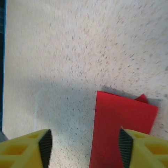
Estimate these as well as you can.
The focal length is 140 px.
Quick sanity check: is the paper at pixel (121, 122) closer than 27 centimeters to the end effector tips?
yep
